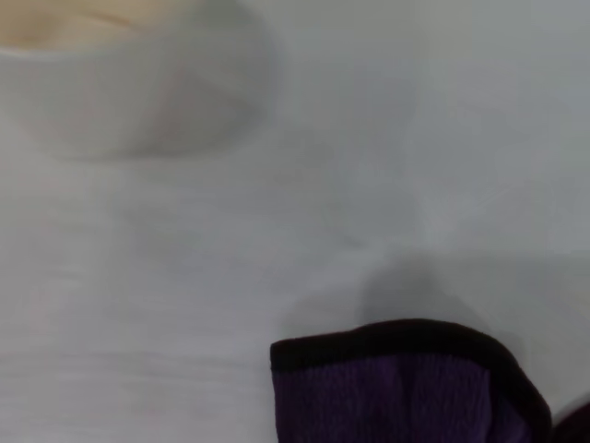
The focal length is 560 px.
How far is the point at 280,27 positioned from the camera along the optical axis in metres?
0.20

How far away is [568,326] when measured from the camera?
0.650 feet

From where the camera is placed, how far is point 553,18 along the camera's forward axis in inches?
8.36

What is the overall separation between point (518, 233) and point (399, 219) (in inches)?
1.67

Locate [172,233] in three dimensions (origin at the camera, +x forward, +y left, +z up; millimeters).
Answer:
(198, 45, -4)

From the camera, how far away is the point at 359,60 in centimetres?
19.8

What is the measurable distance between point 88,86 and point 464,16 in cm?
13.6

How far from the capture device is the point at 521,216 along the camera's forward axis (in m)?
0.20

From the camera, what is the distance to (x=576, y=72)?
20.5 cm

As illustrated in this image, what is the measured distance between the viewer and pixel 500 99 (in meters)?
0.20

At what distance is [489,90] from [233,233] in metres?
0.11

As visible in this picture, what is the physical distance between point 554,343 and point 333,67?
124 mm

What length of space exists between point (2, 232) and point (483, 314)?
172 millimetres

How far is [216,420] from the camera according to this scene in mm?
196

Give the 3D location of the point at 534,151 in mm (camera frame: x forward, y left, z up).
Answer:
(205, -85, 26)

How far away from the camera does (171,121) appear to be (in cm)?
19.4

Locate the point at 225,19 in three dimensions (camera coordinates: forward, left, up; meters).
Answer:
(0.197, 0.027, 0.071)

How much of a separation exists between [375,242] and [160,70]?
0.10 m
